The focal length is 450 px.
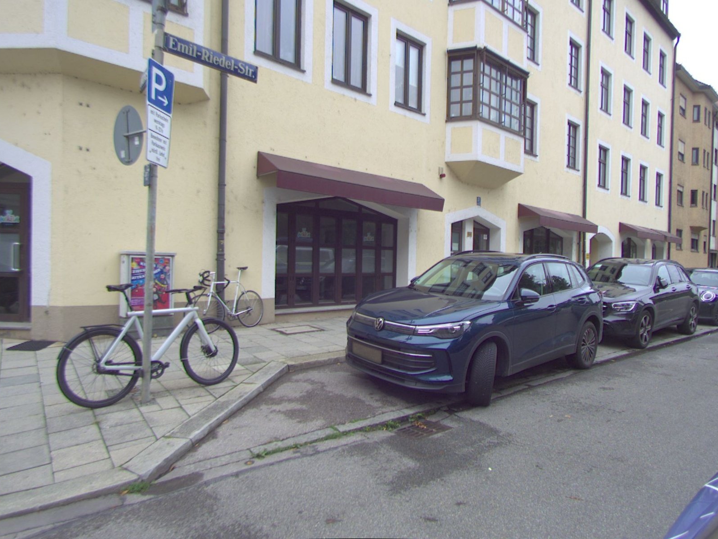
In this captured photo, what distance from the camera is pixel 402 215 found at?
11672 millimetres

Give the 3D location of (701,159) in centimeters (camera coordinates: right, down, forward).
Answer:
(2310, -714, 2987)

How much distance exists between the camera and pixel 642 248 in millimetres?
24307

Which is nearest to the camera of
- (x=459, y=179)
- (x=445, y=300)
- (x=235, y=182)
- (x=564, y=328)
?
(x=445, y=300)

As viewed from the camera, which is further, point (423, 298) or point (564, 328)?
point (564, 328)

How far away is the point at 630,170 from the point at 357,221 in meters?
18.3

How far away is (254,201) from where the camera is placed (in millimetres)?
8666

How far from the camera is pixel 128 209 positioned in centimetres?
720

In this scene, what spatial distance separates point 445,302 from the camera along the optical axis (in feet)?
16.6

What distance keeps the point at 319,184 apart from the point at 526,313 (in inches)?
189

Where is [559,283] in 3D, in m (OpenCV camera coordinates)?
(3.05, 0.20, 6.75)

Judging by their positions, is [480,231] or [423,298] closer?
[423,298]

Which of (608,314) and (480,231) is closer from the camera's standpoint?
(608,314)

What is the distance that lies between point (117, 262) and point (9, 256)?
1.78 meters

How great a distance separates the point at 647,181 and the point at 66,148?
88.2 feet

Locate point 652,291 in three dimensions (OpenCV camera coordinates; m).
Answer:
(5.73, 0.41, 8.67)

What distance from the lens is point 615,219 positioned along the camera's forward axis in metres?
21.0

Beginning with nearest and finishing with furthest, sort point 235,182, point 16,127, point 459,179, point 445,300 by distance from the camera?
point 445,300 → point 16,127 → point 235,182 → point 459,179

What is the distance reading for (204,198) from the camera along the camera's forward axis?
8.00 meters

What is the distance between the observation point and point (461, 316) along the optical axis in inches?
184

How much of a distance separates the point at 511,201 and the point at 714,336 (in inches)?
269

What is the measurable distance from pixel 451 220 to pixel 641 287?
17.3 ft

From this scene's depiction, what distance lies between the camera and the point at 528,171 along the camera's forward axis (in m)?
15.6
